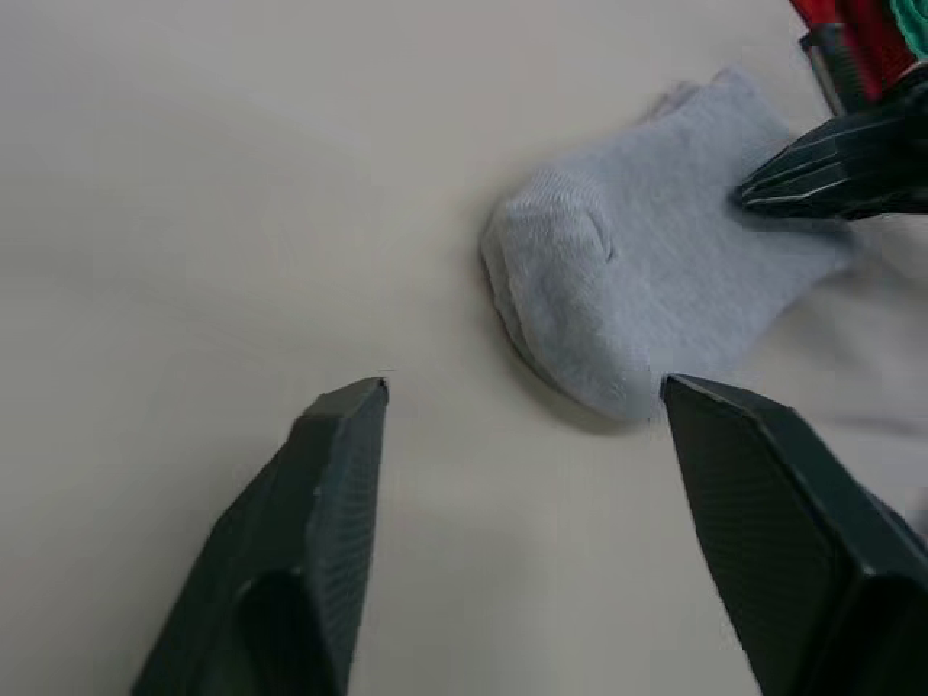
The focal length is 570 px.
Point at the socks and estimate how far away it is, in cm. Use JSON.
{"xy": [653, 292], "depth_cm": 15.1}
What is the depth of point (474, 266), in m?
0.136
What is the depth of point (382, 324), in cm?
12.0
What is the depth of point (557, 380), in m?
0.132
